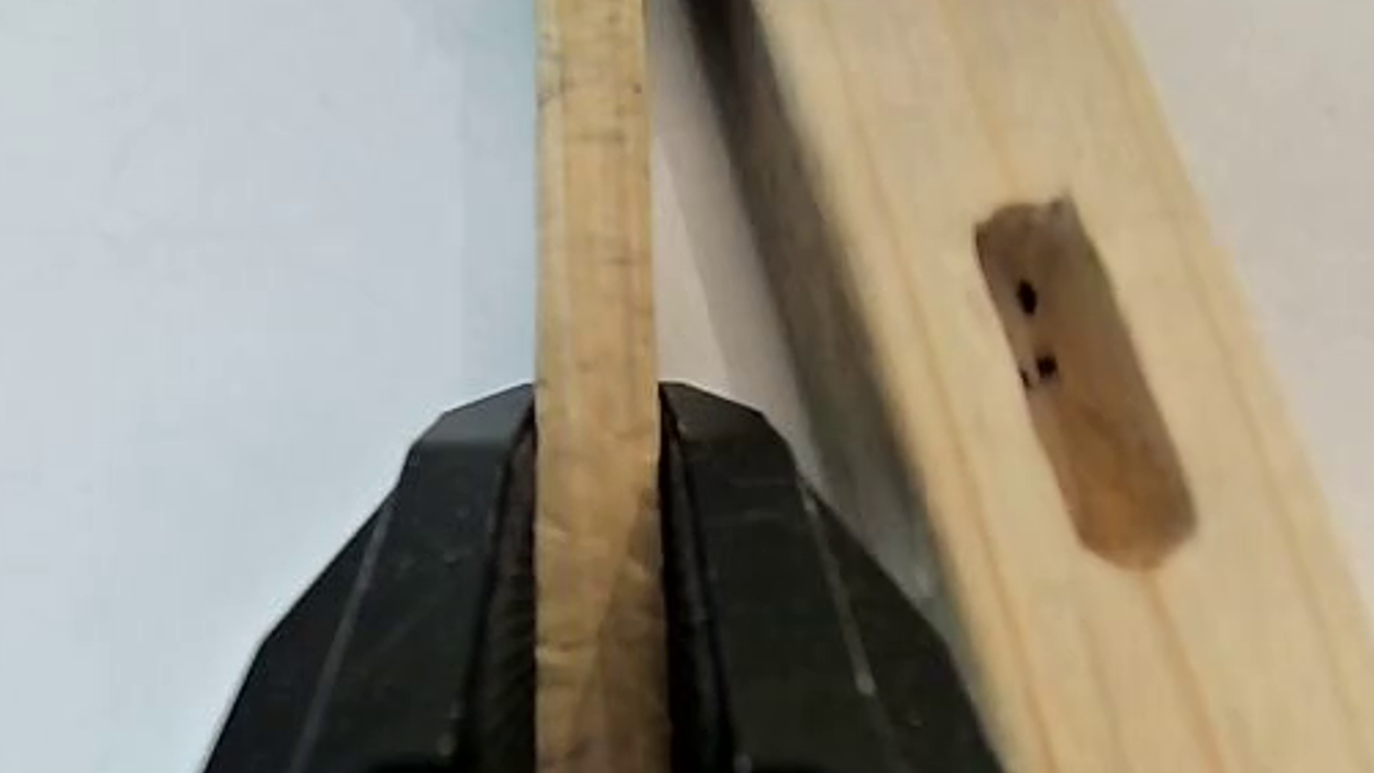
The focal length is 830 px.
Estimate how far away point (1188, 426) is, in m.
0.076
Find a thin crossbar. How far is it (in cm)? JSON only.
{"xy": [593, 237], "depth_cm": 8.2}
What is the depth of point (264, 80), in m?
0.111
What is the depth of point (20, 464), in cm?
10.0
